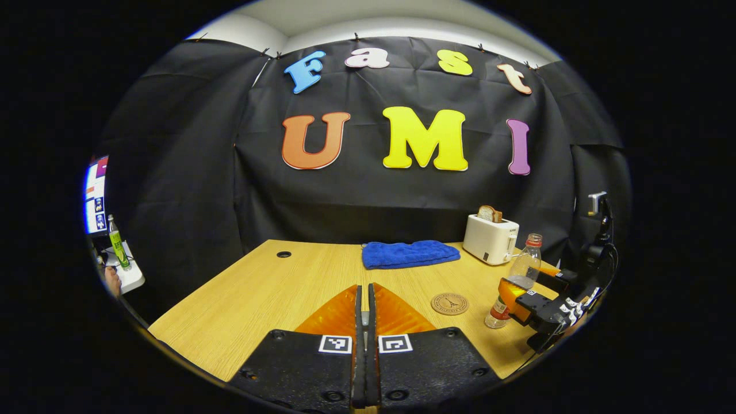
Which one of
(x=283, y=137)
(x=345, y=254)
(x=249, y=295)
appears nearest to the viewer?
(x=249, y=295)

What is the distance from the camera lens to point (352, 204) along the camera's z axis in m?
0.711

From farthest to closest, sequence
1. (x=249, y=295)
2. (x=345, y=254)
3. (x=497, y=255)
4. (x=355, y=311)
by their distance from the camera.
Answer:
1. (x=345, y=254)
2. (x=497, y=255)
3. (x=249, y=295)
4. (x=355, y=311)

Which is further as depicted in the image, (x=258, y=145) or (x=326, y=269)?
(x=258, y=145)

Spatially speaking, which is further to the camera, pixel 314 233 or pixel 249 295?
pixel 314 233

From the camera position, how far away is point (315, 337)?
6.5 centimetres

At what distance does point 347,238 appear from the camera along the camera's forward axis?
748 millimetres

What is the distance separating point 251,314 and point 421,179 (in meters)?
0.715

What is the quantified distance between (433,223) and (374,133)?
1.574ft

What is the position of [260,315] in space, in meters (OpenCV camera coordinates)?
(-0.212, 0.244, 0.265)

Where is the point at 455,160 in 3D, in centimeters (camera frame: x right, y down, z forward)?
(35.5, -22.0, 64.4)

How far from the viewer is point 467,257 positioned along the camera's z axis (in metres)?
0.588

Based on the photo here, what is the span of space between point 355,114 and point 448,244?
742mm

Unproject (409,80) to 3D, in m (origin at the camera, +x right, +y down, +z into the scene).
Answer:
(0.196, -0.668, 0.626)

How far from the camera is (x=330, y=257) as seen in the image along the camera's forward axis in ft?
2.001

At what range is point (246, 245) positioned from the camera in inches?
29.90

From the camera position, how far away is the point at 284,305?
0.320 metres

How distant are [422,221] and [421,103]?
22.38 inches

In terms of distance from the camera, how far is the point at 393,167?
0.688m

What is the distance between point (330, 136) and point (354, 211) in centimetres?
37.3

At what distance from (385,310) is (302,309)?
31.0 cm

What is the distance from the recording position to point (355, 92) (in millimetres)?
681
